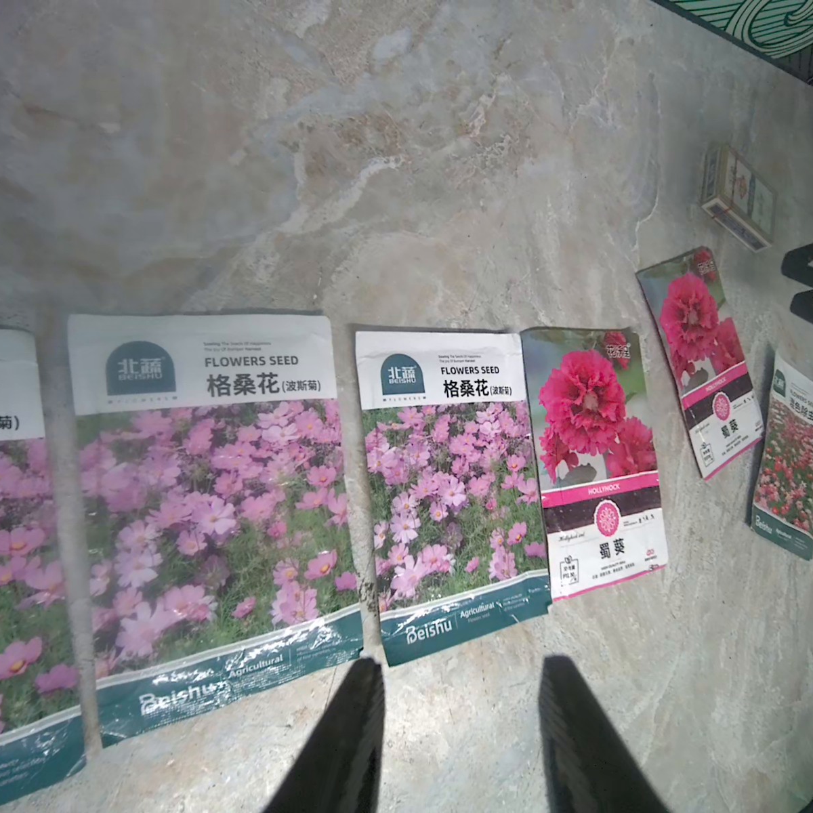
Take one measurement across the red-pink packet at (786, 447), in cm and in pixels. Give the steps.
Actual size ≈ 17.3 cm
Edges: (780, 545), (792, 366)
Size in the image = √((792 - 780)² + (545 - 366)²) = 179 px
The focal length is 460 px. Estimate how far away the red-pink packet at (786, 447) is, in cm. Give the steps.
Distance = focal length · actual size / size in the image = 460 · 17.3 / 179 = 44.5 cm
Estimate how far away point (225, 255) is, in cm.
23.3
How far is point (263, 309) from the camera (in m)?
0.24
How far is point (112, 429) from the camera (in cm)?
20.2
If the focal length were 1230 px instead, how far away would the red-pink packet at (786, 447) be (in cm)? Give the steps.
Distance = focal length · actual size / size in the image = 1230 · 17.3 / 179 = 118.9 cm
